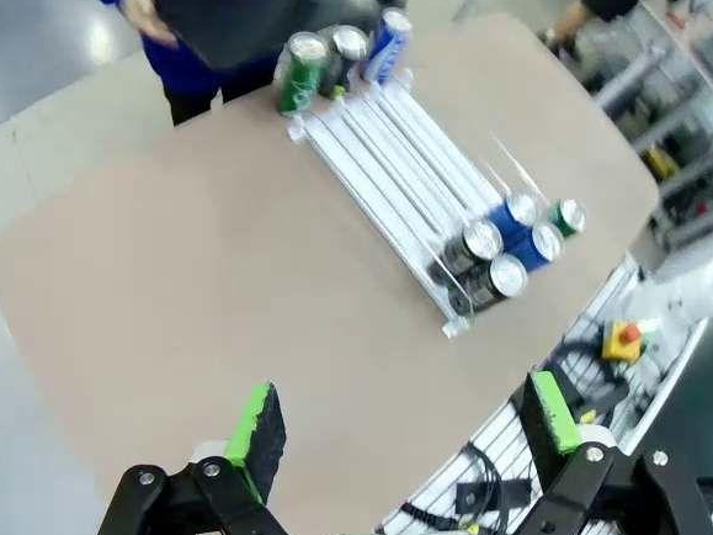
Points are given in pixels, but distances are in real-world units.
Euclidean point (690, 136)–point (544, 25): 119.7 cm
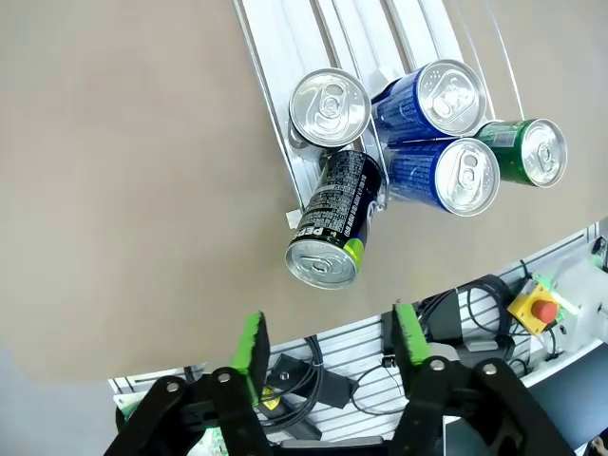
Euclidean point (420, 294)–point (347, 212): 19.7 cm
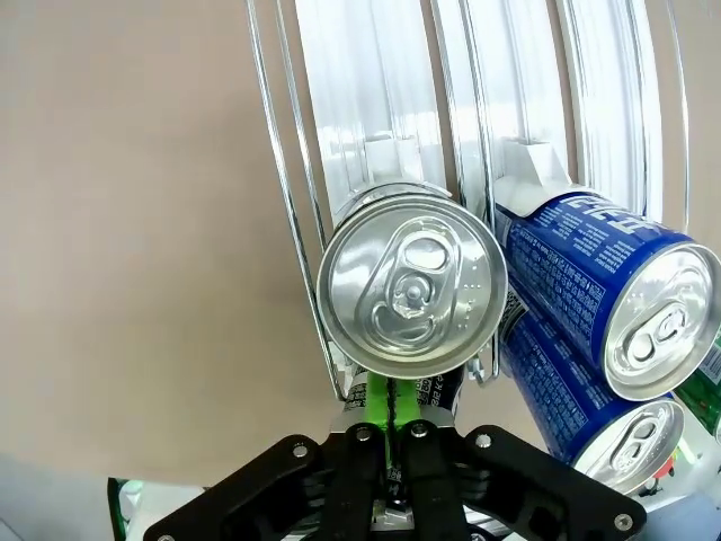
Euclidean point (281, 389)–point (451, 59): 23.4 cm
